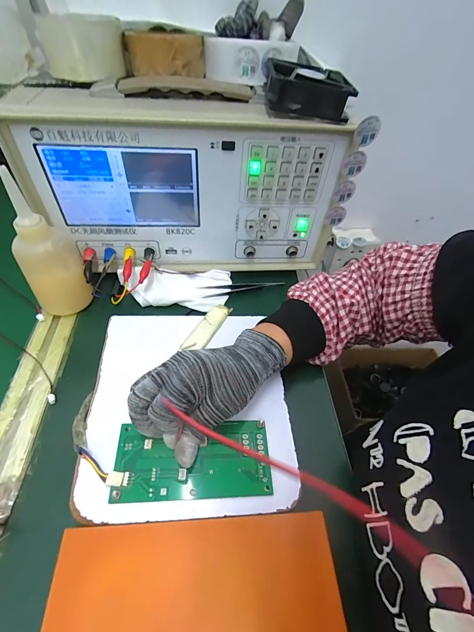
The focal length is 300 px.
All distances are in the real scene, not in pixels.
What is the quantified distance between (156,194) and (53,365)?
0.733 ft

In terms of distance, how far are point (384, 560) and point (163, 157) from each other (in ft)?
1.292

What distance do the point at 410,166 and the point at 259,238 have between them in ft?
1.101

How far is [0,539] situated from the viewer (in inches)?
9.10

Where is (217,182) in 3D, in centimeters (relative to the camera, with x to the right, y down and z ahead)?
(-2.3, -15.9, 37.0)

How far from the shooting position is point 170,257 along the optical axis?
412 mm

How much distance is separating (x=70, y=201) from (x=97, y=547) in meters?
0.337

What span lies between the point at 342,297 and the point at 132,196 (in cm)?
26.0

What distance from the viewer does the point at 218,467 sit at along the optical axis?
0.859ft

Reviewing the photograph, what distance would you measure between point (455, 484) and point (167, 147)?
365 millimetres

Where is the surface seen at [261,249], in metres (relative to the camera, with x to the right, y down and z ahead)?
(0.033, -0.089, 0.416)

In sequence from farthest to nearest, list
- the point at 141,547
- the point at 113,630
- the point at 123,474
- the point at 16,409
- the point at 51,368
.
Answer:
the point at 51,368
the point at 16,409
the point at 123,474
the point at 141,547
the point at 113,630

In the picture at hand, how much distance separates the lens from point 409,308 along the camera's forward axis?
0.307m

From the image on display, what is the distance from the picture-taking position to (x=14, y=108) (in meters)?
0.275

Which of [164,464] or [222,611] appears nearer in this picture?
[222,611]

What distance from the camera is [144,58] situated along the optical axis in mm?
321

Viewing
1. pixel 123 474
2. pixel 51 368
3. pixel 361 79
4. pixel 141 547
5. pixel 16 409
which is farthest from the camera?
pixel 361 79

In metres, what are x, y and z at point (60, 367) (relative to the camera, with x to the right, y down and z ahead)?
(-0.196, 0.058, 0.333)

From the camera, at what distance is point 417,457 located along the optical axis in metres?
0.208

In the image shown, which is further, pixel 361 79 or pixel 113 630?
pixel 361 79

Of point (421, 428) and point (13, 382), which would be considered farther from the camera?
point (13, 382)

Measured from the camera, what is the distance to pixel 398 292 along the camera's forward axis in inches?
12.29

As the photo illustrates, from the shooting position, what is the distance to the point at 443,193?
0.574 m
